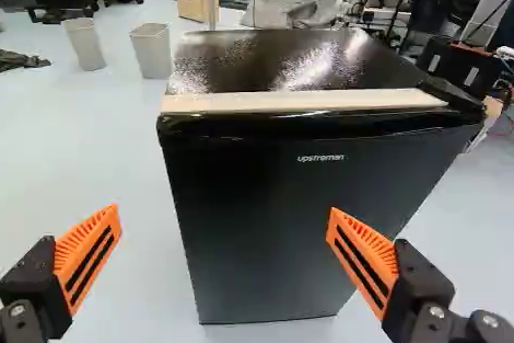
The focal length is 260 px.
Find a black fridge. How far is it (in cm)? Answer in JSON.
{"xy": [285, 125], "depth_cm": 37.5}
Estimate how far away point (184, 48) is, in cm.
57.0
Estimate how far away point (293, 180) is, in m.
0.433
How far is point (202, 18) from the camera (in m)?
3.662
